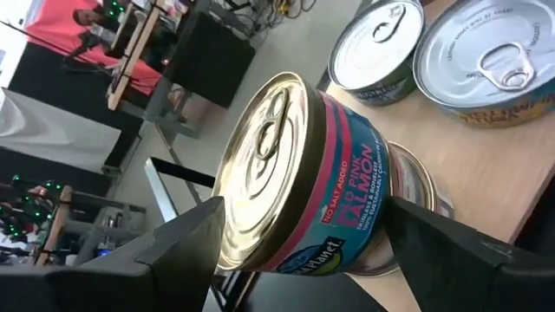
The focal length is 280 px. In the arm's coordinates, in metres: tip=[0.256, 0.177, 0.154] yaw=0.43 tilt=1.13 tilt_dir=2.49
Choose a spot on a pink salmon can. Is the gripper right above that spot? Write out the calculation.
Pink salmon can: at (348, 173)
Where the gripper would land: (305, 207)
Gap right in the picture ≈ 0.021 m
Gap up in the picture ≈ 0.007 m
Picture right, in the arm's axes = (cos(yaw), sin(yaw)) = (cos(0.43), sin(0.43)) = (0.909, 0.417)
Picture up, in the arm's axes = (-sin(yaw), cos(yaw)) = (-0.417, 0.909)
Move = gap right × picture right + gap up × picture up = 0.021 × (0.909, 0.417) + 0.007 × (-0.417, 0.909) = (0.016, 0.015) m
Target = tip + move = (0.256, 0.177) + (0.016, 0.015) = (0.272, 0.192) m
Length of the move = √(0.016² + 0.015²) = 0.022 m
Lined up (within 0.02 m)? 0.022 ≥ 0.02, so no
